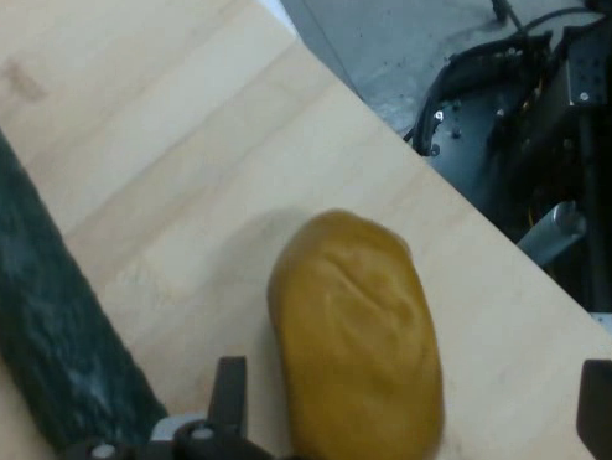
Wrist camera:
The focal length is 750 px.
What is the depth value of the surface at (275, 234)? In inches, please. ~11.1in.
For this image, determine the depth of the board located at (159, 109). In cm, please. ~29.4cm.
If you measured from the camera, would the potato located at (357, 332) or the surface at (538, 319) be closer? The potato located at (357, 332).
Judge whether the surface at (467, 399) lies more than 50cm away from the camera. No.
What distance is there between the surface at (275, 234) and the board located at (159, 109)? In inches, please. ~2.7in.
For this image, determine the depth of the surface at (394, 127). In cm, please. ~87.2cm.
